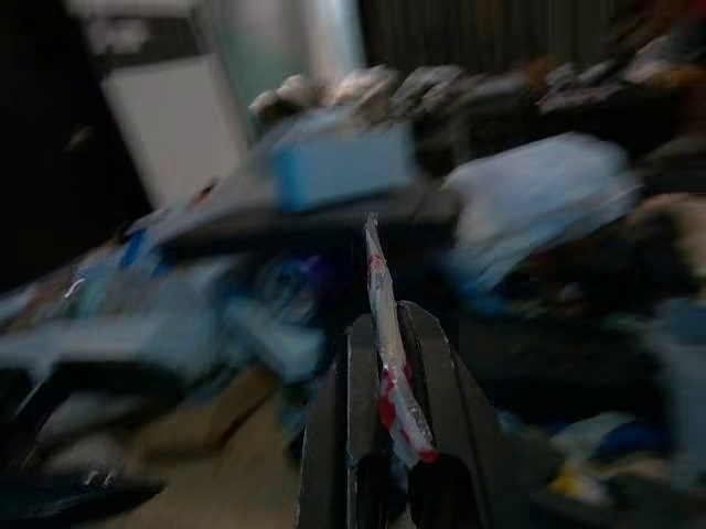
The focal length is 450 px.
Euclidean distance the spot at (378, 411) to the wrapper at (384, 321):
23 mm
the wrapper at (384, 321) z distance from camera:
92 mm
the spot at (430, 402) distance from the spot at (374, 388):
10 mm
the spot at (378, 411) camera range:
72 mm
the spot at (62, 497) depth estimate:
149 mm
